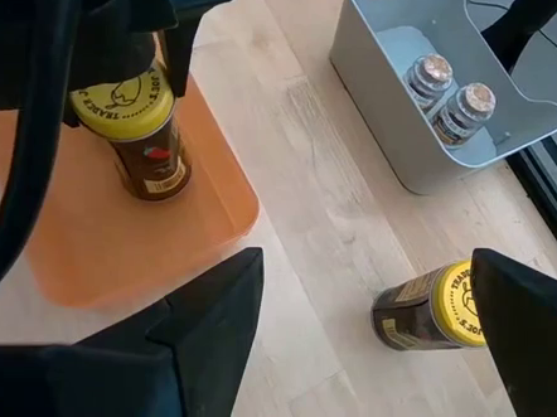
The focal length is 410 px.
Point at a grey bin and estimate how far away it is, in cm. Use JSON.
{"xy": [403, 25], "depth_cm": 44.3}
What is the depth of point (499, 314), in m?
0.089
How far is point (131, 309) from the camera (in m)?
0.277
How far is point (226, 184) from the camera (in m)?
0.329
